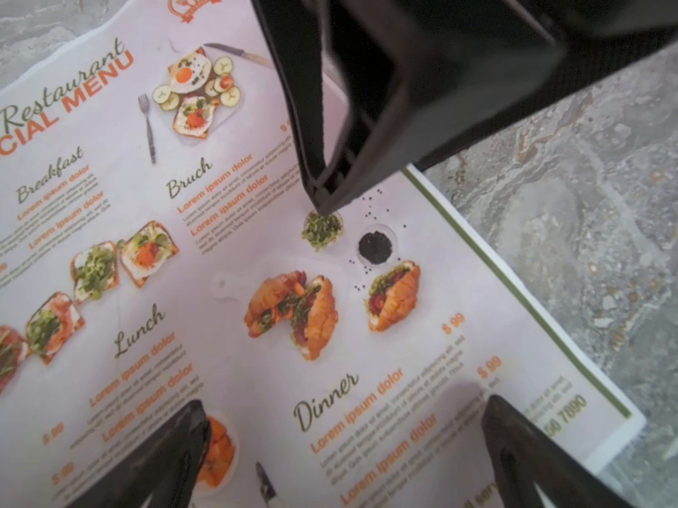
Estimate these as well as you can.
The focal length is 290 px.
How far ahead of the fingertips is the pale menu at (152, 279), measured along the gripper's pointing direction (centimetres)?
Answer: 4.3 cm
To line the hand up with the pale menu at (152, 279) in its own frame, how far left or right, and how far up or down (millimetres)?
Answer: 84 mm left, 21 mm up
